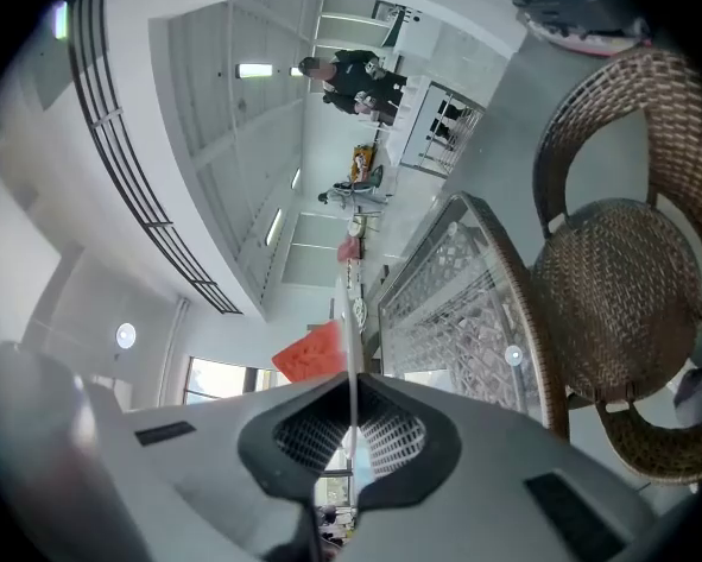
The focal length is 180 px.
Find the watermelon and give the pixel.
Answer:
[312,354]

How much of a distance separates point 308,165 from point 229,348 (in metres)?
6.040

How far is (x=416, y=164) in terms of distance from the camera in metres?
1.226

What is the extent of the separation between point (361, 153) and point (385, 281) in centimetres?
454.4

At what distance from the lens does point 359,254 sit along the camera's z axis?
528.5 centimetres

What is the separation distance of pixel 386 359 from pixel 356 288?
4.185m

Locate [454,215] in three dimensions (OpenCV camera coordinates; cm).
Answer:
(22.9, -14.6, 35.3)

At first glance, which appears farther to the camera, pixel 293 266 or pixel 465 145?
pixel 293 266

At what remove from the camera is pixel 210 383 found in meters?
3.192

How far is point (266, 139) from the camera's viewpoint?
2.983m

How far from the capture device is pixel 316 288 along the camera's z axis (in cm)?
481.3

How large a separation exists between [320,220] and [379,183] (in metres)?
2.663

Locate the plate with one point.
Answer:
(353,330)

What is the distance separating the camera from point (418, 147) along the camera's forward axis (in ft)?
3.603

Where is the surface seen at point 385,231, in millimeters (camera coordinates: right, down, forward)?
(712, -1037, 3611)

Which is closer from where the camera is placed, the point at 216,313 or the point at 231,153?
the point at 231,153

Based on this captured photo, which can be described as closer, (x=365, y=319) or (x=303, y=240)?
(x=365, y=319)

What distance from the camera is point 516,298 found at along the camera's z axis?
20.3 centimetres

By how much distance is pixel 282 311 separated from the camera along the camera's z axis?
427.2cm
